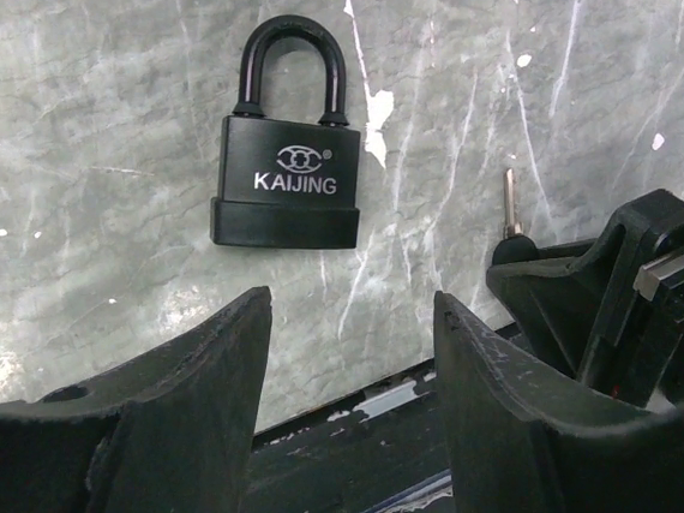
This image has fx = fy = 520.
With the origin at the black metal padlock and x increasing to the left in the image, is the key at (x=517, y=249)'s x coordinate negative or positive?
Answer: negative
Which of the key at (x=517, y=249) or the black metal padlock would a right-to-left scan of the image pass over second?
Answer: the black metal padlock
